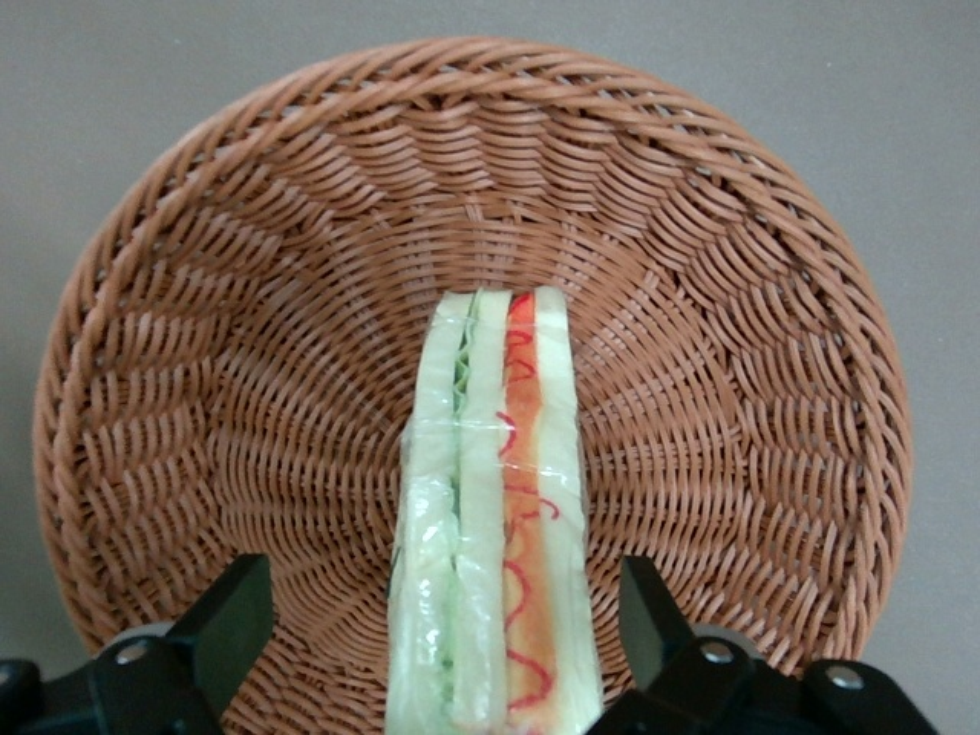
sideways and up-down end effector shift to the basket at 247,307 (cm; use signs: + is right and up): [-8.4, 6.7]
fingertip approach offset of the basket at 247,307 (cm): 8.0
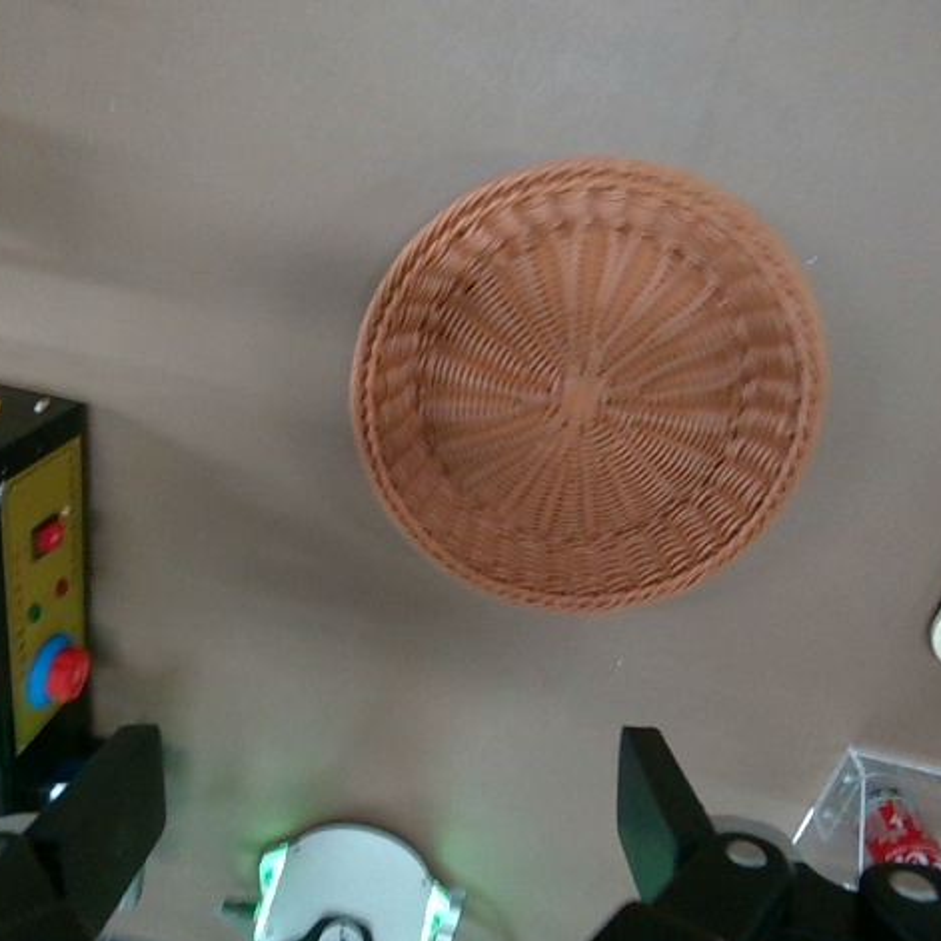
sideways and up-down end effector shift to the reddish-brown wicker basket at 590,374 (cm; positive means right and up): [10.5, 6.9]
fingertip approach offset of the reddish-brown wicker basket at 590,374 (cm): 37.0
